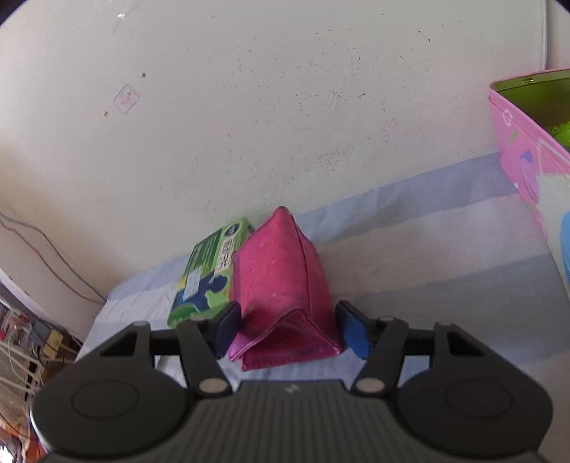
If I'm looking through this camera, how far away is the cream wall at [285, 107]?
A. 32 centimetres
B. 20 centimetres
B
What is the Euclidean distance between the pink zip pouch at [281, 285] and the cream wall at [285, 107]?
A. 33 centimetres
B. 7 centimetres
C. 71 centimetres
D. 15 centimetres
D
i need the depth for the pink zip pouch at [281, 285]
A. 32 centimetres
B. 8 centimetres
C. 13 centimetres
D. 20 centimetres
C
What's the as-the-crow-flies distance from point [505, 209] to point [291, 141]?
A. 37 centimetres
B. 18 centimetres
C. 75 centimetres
B
